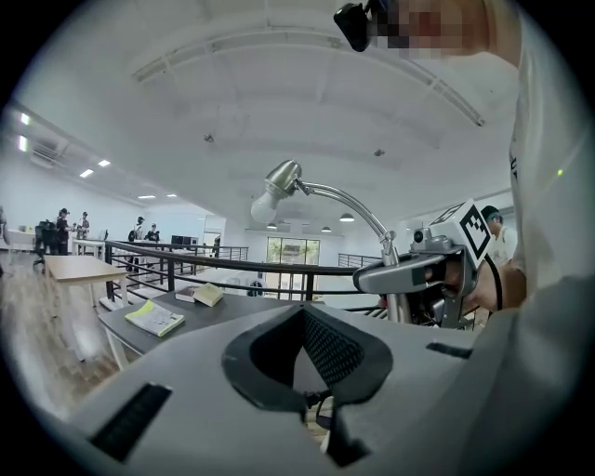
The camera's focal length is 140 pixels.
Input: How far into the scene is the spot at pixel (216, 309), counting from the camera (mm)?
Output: 764 mm
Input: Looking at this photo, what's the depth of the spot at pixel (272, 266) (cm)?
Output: 121.6 cm
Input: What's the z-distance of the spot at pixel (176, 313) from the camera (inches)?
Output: 22.9 in
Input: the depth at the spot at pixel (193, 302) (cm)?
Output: 76.5 cm
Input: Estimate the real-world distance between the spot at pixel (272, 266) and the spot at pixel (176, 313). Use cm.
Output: 80.4 cm
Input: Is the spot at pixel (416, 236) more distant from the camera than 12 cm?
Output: Yes
